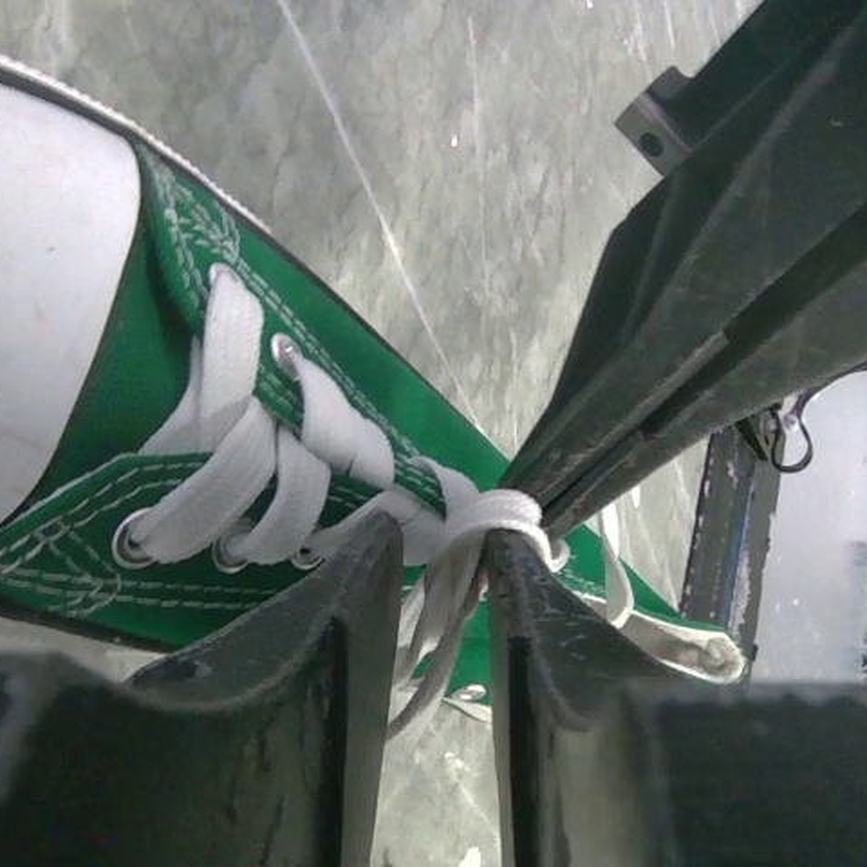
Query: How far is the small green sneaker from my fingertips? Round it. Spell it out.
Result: seven centimetres
